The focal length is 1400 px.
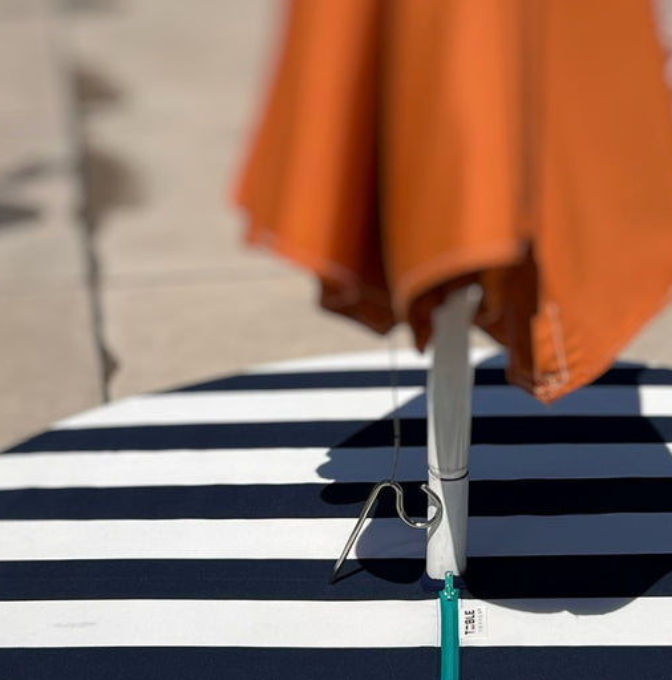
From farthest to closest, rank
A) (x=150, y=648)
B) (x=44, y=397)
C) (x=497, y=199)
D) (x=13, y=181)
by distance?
(x=13, y=181), (x=44, y=397), (x=150, y=648), (x=497, y=199)

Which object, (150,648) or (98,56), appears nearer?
(150,648)

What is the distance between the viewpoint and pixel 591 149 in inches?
74.7

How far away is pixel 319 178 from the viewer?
186 cm

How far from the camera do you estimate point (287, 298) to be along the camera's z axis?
6358 mm

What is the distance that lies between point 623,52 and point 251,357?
391cm

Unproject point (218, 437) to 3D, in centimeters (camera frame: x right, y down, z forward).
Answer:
(-26, 22, 314)

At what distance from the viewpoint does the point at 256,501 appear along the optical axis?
9.39ft

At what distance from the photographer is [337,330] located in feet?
19.8

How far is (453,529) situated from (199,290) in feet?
13.4

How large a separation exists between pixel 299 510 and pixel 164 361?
2959 millimetres

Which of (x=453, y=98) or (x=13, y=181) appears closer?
(x=453, y=98)

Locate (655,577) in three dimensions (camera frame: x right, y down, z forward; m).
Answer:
(0.59, 0.44, 2.51)

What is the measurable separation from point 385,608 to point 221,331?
11.8 feet

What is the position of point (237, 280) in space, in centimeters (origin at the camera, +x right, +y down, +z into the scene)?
(-46, -27, 657)

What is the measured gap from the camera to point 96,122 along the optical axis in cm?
905

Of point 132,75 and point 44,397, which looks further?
point 132,75

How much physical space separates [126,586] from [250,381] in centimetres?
93

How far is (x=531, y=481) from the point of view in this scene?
2.91 meters

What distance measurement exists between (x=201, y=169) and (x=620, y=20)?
6.40 m

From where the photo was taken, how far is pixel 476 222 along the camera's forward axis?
1.71 meters

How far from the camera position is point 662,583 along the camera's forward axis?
2493mm

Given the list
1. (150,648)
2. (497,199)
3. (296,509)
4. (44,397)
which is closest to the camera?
(497,199)
